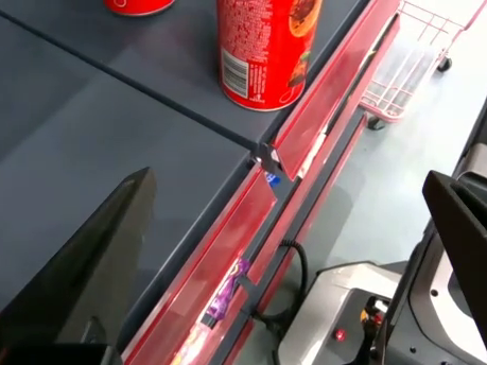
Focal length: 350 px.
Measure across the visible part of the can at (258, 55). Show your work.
Real size ≈ 6.1 cm
Opposite edges: (220, 55), (309, 55)
Size in pixels = 309 − 220 = 89 px
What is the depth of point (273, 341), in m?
1.008
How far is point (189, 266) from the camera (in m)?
0.211
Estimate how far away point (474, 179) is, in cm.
42.7
